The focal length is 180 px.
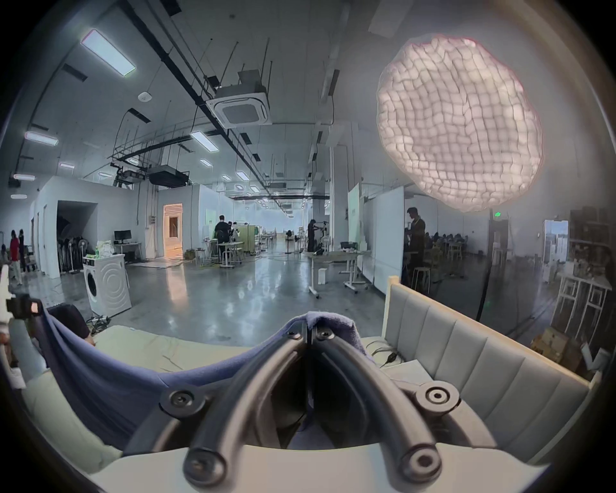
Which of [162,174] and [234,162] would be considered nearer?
[162,174]

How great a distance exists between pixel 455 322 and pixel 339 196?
5702 mm

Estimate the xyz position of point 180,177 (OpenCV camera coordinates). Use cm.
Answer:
(-490.0, -263.6, 557.9)

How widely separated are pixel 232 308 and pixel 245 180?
6125mm

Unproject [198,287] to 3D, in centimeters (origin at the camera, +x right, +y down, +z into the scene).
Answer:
(-230.6, 85.3, 333.8)

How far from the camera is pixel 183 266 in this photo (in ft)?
16.764

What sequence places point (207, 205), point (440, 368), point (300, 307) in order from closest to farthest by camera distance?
point (440, 368)
point (300, 307)
point (207, 205)

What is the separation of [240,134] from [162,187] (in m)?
4.131

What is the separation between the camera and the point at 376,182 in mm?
6296

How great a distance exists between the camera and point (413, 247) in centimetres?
348.2

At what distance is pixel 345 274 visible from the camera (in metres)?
4.594

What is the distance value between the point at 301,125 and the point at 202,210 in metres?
4.893

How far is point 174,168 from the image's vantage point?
17.040ft

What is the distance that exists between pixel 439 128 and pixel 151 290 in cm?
468.6

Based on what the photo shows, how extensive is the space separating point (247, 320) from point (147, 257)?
6.328 m

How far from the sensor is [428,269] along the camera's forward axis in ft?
10.567

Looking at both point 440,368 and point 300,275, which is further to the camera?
point 300,275

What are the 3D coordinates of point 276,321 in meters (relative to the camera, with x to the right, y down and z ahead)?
(-0.409, 0.961, 2.220)

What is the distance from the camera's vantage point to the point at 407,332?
29.93 inches

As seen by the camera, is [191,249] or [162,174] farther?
[191,249]

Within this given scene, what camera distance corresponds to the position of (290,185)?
7.394m

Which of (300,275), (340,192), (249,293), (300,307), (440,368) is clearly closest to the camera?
(440,368)

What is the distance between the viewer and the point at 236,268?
5210 millimetres
